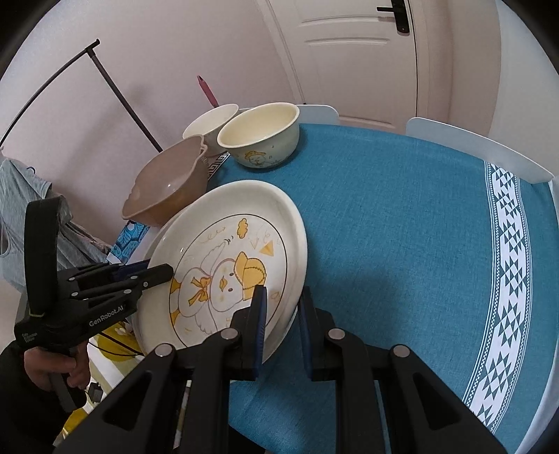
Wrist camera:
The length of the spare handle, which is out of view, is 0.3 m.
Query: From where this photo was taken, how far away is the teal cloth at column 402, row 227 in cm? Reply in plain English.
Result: The photo places the teal cloth at column 402, row 227 at a depth of 18.2 cm.
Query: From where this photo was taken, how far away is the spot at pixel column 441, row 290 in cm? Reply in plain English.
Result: The range from the camera to the spot at pixel column 441, row 290 is 14.3 cm.
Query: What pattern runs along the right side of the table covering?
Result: A white band with a repeating blue pattern
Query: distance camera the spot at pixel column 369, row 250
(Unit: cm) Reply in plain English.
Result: The spot at pixel column 369, row 250 lies at roughly 18.4 cm from the camera.
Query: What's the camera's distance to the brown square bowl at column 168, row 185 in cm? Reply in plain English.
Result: Seen from the camera, the brown square bowl at column 168, row 185 lies at a depth of 34.3 cm.
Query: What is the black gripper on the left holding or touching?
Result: It appears to be holding the edge of a pale plate.
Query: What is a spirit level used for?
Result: It is used to check whether a surface is level or upright.
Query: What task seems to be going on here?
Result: Handling dishes at a table
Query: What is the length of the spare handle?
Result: The spare handle is 0.3 m long.
